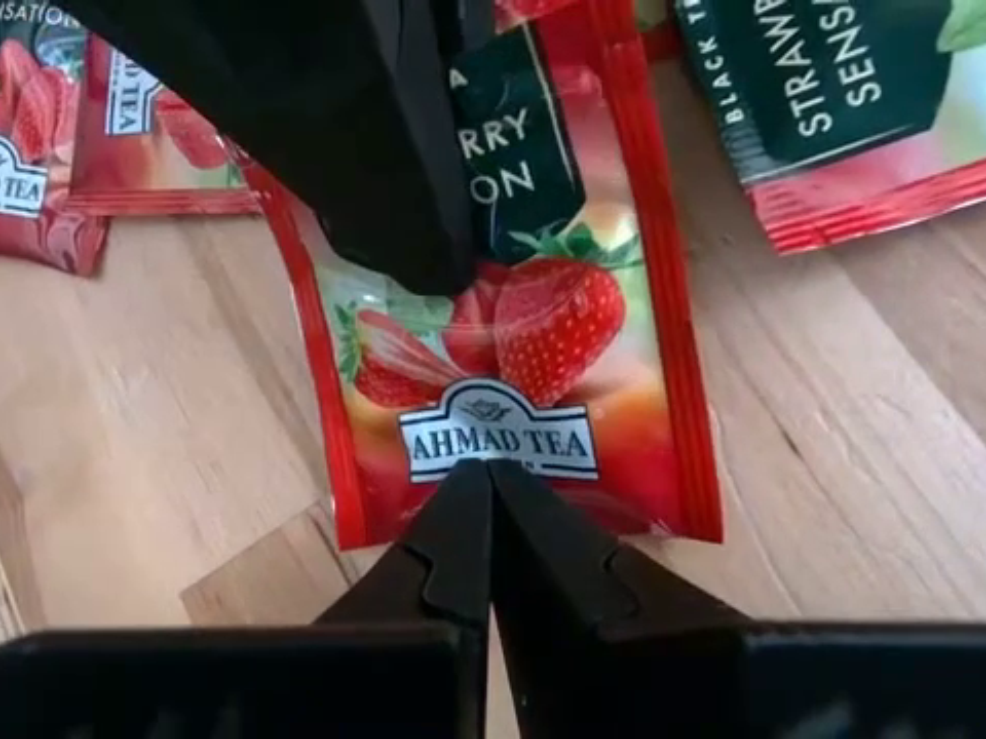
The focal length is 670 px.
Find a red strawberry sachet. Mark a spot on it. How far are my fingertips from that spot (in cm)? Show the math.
Where the fingertips would meet: at (497, 484), depth ≈ 10.9 cm
Red strawberry sachet: at (533, 370), depth ≈ 9.9 cm
Ahead = object depth − fingertip depth = 9.9 − 10.9 = -1.0 cm
Right of the fingertips ≈ 0.4 cm
Down from the fingertips ≈ -1.8 cm
Total distance = √(ahead² + right² + down²) = √((-1.0)² + 0.4² + (-1.8)²) = 2.1 cm
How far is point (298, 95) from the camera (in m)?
0.08
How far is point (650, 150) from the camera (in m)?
0.09
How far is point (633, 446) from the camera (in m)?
0.10
